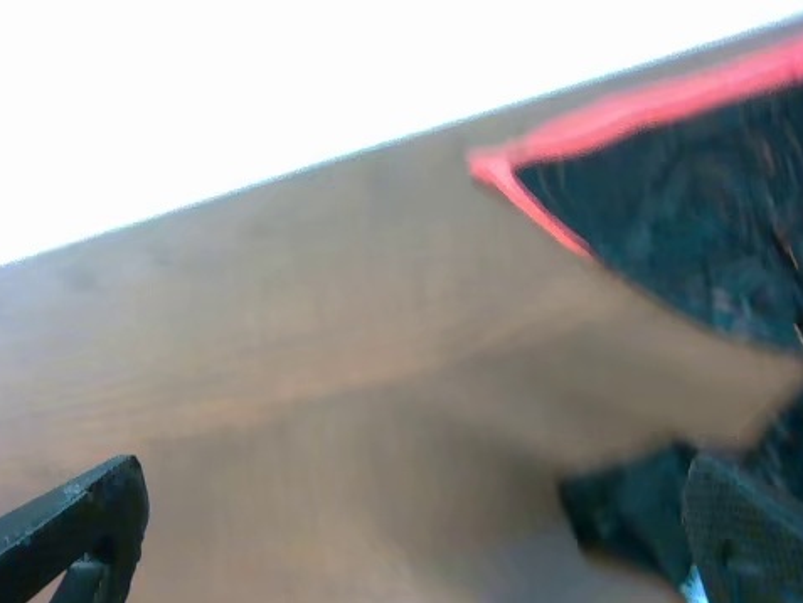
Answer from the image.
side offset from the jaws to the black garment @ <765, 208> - Right 256 millimeters
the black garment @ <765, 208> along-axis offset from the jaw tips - 318 millimeters
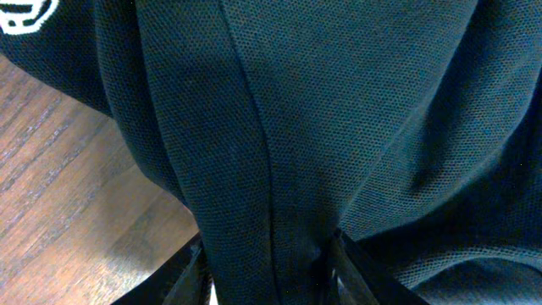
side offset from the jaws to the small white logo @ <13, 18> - Left 68 millimeters
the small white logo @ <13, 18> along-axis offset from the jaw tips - 9 millimeters
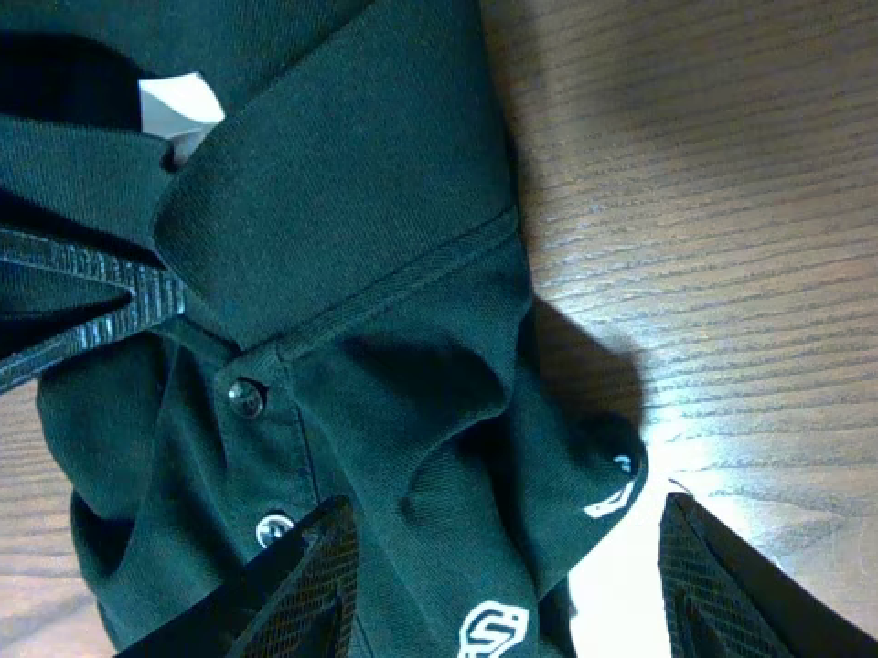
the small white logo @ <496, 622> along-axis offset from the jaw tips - 49 millimeters
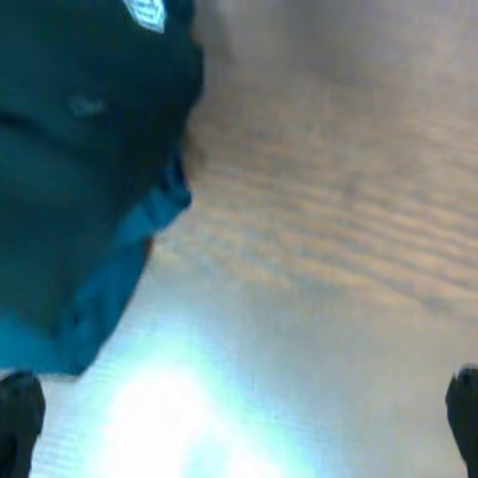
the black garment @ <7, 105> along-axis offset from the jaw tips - 103 millimeters
